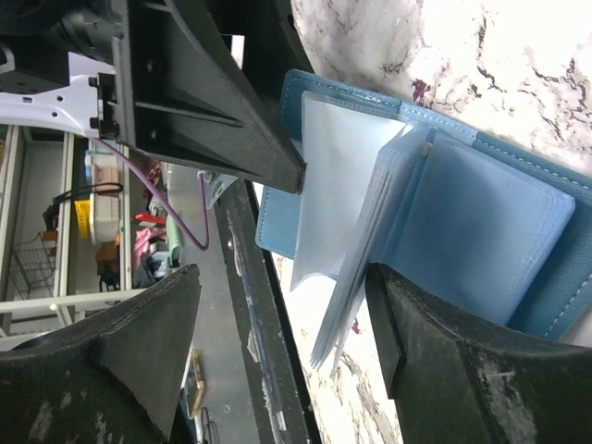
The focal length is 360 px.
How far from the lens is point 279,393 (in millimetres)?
335

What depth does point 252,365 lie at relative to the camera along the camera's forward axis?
39.3 centimetres

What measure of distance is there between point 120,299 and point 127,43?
2.14 metres

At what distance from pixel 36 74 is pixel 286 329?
0.862ft

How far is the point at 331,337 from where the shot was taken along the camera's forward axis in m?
0.13

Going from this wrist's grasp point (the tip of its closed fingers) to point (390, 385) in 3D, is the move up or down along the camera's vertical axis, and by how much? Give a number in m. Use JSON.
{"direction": "down", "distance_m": 0.031}

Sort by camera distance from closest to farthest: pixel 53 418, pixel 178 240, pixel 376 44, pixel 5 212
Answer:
pixel 53 418 → pixel 376 44 → pixel 178 240 → pixel 5 212

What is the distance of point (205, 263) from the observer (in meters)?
0.60

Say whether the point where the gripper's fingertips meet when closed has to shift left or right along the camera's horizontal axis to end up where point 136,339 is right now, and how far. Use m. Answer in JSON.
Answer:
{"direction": "left", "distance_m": 0.034}

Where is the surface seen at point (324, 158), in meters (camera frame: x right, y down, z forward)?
(0.011, -0.029, 0.158)

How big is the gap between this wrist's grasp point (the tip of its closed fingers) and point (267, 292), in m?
0.21

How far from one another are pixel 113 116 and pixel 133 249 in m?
1.98

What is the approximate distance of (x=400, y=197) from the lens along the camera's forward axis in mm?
132

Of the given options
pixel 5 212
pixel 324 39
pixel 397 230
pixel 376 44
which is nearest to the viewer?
pixel 397 230

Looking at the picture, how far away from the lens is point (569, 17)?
10.9cm

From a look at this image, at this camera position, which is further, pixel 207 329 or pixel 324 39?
pixel 207 329

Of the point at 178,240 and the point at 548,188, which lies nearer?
the point at 548,188

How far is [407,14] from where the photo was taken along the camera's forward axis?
17.0 cm

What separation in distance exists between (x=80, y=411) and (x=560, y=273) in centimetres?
13.3

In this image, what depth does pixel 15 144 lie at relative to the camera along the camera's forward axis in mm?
2318

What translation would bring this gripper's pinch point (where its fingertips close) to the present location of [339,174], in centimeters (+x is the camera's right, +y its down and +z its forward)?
(2.4, -4.1, 0.9)

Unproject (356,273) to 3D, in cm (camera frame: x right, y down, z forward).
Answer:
(1.9, 1.6, 12.3)

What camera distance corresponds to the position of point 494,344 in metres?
0.07

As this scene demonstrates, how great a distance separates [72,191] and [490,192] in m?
2.54

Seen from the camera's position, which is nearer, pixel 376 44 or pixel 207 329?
pixel 376 44

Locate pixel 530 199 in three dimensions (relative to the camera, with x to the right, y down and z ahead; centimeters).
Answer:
(7.0, -0.8, 10.8)

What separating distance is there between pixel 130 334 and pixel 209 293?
51.3 cm
